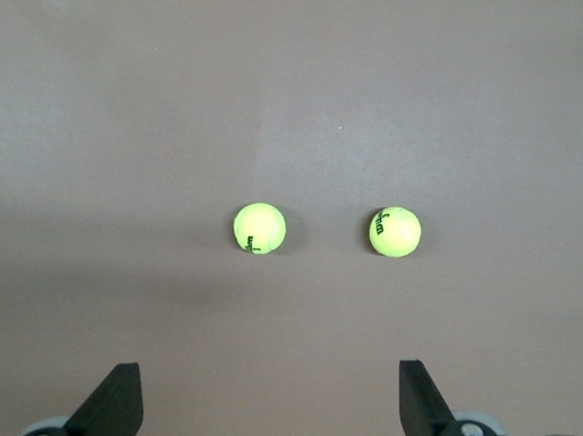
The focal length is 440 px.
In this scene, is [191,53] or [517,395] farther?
[517,395]

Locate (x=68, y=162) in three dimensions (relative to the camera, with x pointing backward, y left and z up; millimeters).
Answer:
(-601, 304, 76)

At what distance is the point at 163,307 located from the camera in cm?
61.9

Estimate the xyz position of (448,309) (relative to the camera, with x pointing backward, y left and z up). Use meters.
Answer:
(-0.627, -0.226, -0.132)

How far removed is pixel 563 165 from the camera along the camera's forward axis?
61.5 centimetres

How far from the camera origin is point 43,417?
627 millimetres

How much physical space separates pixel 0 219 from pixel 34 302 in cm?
12.4

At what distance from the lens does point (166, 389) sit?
2.059 feet

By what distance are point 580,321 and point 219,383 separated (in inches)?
20.94

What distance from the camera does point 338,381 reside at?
63.2 centimetres

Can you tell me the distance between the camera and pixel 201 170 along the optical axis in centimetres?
60.6

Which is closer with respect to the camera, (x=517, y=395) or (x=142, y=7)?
(x=142, y=7)

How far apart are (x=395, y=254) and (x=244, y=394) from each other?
0.29 metres

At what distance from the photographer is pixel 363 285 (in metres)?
0.62

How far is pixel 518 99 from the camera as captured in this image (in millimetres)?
606

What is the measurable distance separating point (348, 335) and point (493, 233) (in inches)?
9.99

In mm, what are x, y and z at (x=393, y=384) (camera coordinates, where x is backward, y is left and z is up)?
(-634, -147, -241)

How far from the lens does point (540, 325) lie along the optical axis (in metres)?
0.63

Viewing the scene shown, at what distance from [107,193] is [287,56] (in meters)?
0.31

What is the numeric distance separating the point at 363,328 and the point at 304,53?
394 millimetres
